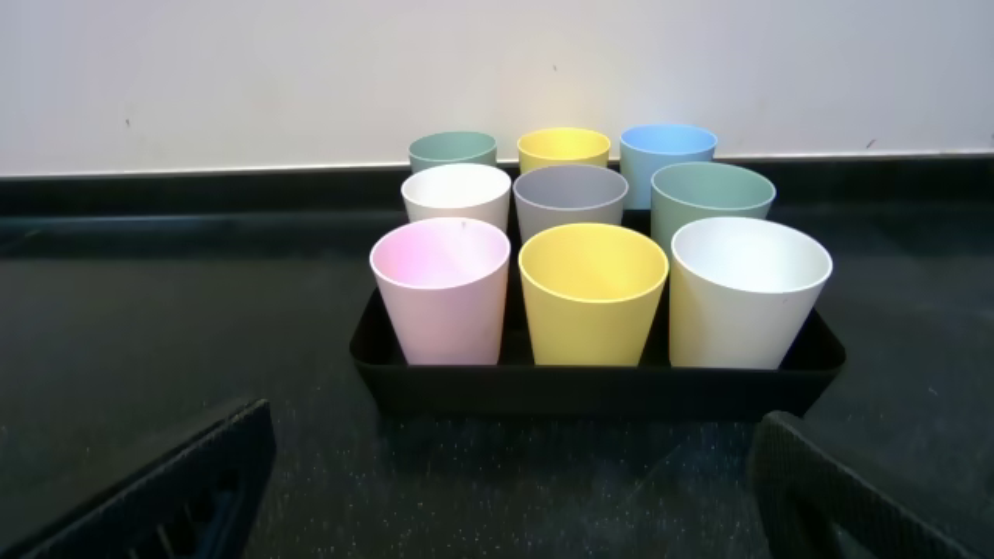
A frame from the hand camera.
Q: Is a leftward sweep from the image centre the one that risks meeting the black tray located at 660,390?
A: no
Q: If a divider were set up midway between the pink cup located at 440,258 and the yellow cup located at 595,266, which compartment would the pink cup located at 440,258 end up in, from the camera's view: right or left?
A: left
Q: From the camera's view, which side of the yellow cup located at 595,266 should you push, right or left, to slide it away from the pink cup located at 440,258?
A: left
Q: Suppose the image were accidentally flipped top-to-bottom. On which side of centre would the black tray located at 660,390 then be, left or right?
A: right
